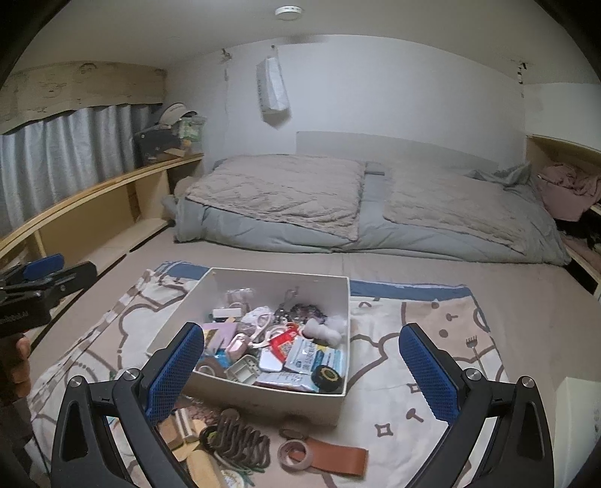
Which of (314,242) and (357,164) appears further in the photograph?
(357,164)

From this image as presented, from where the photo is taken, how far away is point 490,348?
35.5 centimetres

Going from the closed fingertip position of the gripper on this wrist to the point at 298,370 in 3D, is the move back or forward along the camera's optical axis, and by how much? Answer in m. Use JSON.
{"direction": "forward", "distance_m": 0.224}

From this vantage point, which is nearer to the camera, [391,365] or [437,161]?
[391,365]

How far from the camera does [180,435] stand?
0.23 m

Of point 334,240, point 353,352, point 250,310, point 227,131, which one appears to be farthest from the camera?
point 227,131

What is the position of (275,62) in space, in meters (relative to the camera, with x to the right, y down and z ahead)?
(-0.130, -0.935, 0.811)

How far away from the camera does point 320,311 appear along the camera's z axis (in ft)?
1.62

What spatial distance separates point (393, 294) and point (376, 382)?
26.8 cm

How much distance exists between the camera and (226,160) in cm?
107.4

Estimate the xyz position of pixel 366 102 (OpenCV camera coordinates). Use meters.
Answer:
(0.313, -0.758, 0.914)

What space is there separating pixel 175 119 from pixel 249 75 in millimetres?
450

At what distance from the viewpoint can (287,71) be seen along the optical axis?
2.892ft

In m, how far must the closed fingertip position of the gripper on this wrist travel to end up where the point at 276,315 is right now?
0.36

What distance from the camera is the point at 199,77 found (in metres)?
0.93

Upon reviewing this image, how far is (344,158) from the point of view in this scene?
106.1cm

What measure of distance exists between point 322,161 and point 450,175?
1.943ft

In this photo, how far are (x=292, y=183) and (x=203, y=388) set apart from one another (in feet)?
2.60

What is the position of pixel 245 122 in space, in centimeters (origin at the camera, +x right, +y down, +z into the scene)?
(-30.3, -71.8, 105.4)

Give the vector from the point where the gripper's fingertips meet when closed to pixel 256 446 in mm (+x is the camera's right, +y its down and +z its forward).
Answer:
(-65, 226, 111)

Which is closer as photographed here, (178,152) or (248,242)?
(248,242)

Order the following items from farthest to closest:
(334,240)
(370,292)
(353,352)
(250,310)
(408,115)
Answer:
(408,115) > (334,240) > (370,292) > (250,310) > (353,352)

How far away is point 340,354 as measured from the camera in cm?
39.4

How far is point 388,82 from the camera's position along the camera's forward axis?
83.3 centimetres

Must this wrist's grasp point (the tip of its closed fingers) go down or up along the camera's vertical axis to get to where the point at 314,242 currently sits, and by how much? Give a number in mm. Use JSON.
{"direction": "up", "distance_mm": 90}

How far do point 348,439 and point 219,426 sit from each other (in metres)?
0.19

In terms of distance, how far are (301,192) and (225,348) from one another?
64.7cm
